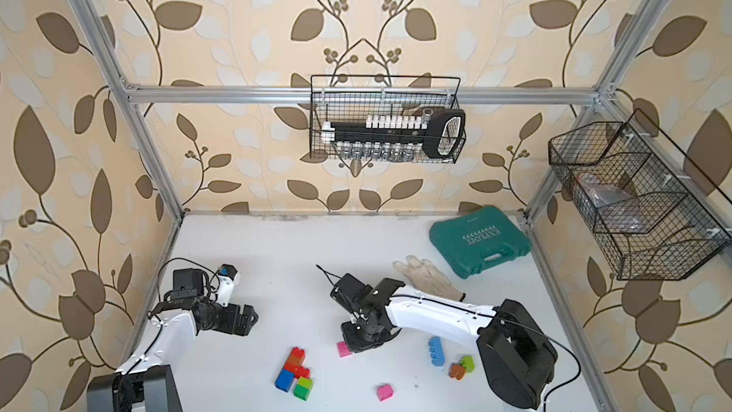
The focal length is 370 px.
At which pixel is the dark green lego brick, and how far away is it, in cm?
(301, 392), 84.5 cm
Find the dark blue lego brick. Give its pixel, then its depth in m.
(285, 380), 0.879 m
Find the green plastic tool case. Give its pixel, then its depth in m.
(471, 240), 1.090 m
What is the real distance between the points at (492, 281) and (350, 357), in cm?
47.4
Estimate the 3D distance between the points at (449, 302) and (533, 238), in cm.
80.8
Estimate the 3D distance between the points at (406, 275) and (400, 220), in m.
0.227
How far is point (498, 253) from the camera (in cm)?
109.9
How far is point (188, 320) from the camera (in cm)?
62.3
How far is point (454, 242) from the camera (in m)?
1.100
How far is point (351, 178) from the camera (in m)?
1.152
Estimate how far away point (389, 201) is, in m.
1.227
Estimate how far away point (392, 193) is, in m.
1.209
